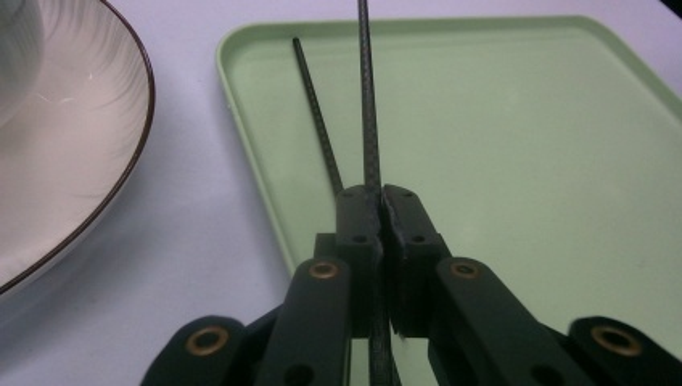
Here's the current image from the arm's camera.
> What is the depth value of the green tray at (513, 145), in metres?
Roughly 0.233 metres from the viewpoint.
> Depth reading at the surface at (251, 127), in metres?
The surface at (251, 127) sits about 0.181 metres away.
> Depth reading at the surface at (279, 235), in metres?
That's 0.147 metres.
